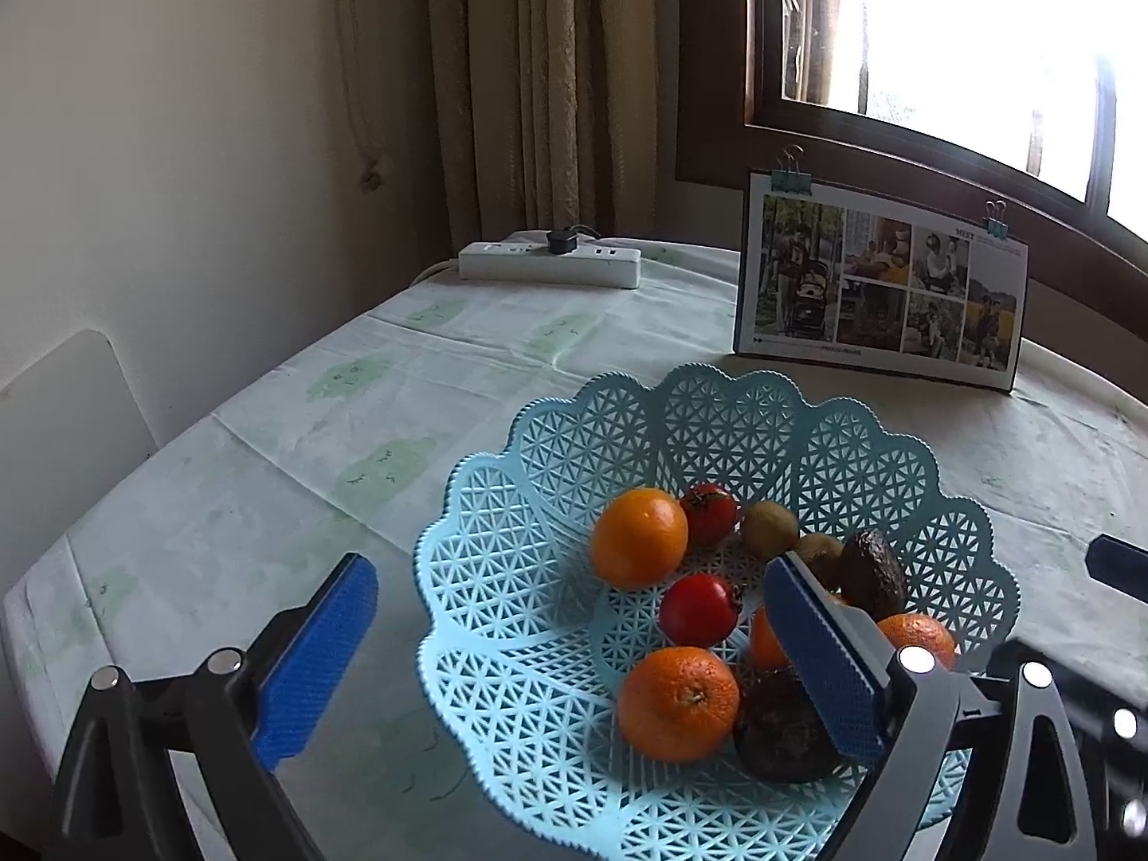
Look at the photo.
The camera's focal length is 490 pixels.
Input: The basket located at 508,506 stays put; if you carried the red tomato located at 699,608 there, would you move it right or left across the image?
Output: left
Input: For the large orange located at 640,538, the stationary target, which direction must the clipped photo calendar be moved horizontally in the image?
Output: left
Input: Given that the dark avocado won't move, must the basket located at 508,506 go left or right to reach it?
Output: right
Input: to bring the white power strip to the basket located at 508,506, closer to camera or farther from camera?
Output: closer
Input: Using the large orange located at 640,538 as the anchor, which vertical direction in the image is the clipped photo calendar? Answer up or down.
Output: up
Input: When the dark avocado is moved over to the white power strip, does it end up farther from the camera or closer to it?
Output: farther
